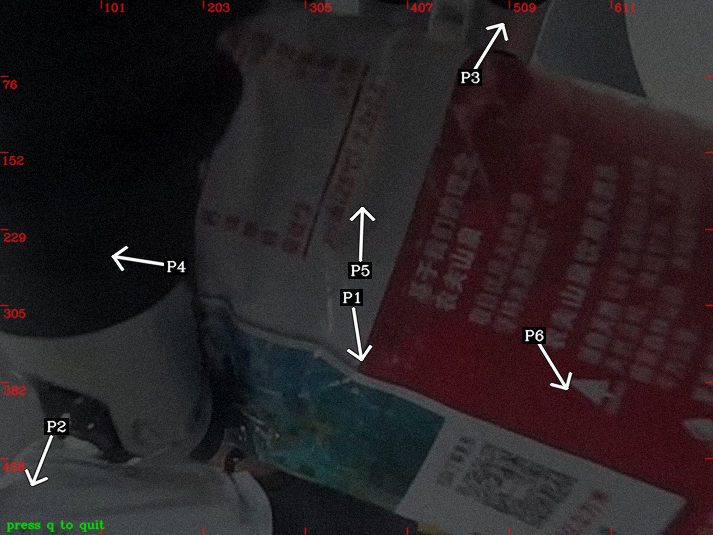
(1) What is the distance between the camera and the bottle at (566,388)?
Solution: It's about 85 mm away.
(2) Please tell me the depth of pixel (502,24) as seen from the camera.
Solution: Maybe 122 mm.
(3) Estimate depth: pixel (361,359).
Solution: Around 89 mm.
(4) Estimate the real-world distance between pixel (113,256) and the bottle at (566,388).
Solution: My estimate is 66 mm.
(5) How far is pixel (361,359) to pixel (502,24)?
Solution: 82 mm
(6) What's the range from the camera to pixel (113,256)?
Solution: 64 mm or so.
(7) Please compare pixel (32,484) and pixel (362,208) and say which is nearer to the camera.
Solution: Pixel (362,208), by the look of it.
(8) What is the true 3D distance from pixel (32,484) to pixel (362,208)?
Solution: roughly 1194 mm
